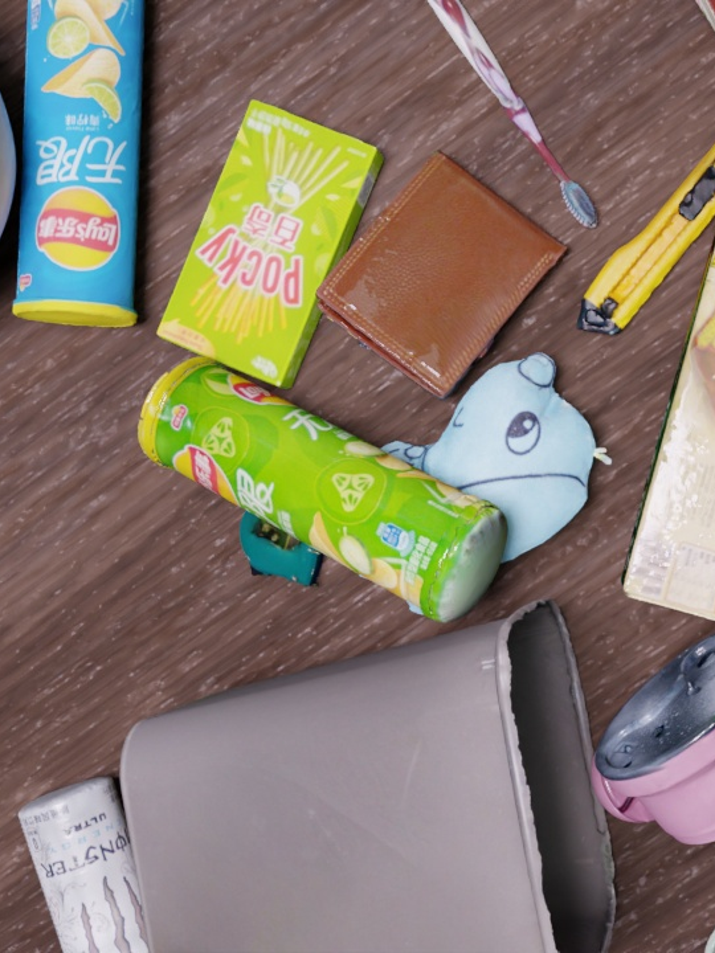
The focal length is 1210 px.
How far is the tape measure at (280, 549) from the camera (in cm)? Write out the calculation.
Edges: (238, 535), (317, 579)
Physical size across the view ≈ 5.5 cm
Size in pixels = √((317 - 238)² + (579 - 535)²) = 90 px
Distance = focal length · physical size / size in pixels = 1210 · 5.5 / 90 = 73.9 cm
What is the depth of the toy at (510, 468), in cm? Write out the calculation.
Edges: (409, 464), (553, 358)
Physical size across the view ≈ 10.6 cm
Size in pixels = √((553 - 409)² + (464 - 358)²) = 179 px
Distance = focal length · physical size / size in pixels = 1210 · 10.6 / 179 = 71.7 cm
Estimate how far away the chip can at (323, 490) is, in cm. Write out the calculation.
Edges: (144, 400), (492, 578)
Physical size across the view ≈ 22.2 cm
Size in pixels = √((492 - 144)² + (578 - 400)²) = 391 px
Distance = focal length · physical size / size in pixels = 1210 · 22.2 / 391 = 68.7 cm
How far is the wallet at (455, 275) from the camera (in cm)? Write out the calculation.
Edges: (499, 195), (372, 350)
Physical size across the view ≈ 11.9 cm
Size in pixels = √((499 - 372)² + (350 - 195)²) = 200 px
Distance = focal length · physical size / size in pixels = 1210 · 11.9 / 200 = 72.0 cm
